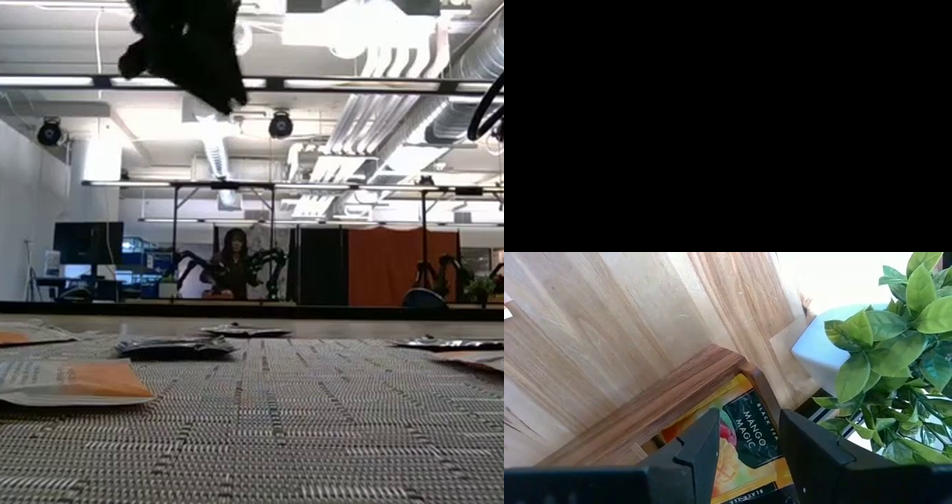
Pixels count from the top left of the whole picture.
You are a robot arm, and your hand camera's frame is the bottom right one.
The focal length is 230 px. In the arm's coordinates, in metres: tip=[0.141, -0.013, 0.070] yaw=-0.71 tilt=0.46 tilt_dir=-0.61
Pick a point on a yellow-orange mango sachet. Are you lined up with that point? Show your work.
Yellow-orange mango sachet: at (745, 444)
Going straight down, the gripper lands at: (722, 391)
Gap right in the image ≈ 0.009 m
Gap up in the image ≈ -0.032 m
Image right, in the arm's axes = (cos(yaw), sin(yaw)) = (cos(-0.71), sin(-0.71)) = (0.758, -0.652)
Image up, in the arm's axes = (-sin(yaw), cos(yaw)) = (0.652, 0.758)
Move = gap right × image right + gap up × image up = 0.009 × (0.758, -0.652) + (-0.032) × (0.652, 0.758) = (-0.014, -0.030) m
New position = tip + move = (0.141, -0.013) + (-0.014, -0.030) = (0.127, -0.043) m
Length of the move = √((-0.014)² + (-0.030)²) = 0.033 m
Lined up (within 0.02 m)? 0.033 ≥ 0.02, so no
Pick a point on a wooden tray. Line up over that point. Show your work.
Wooden tray: at (682, 402)
Going straight down, the gripper lands at: (722, 391)
Gap right in the image ≈ -0.025 m
Gap up in the image ≈ -0.003 m
Image right, in the arm's axes = (cos(yaw), sin(yaw)) = (cos(-0.71), sin(-0.71)) = (0.758, -0.652)
Image up, in the arm's axes = (-sin(yaw), cos(yaw)) = (0.652, 0.758)
Move = gap right × image right + gap up × image up = -0.025 × (0.758, -0.652) + (-0.003) × (0.652, 0.758) = (-0.021, 0.014) m
New position = tip + move = (0.141, -0.013) + (-0.021, 0.014) = (0.120, 0.001) m
Length of the move = √((-0.021)² + 0.014²) = 0.025 m
Lined up already (within 0.02 m)? 0.025 ≥ 0.02, so no
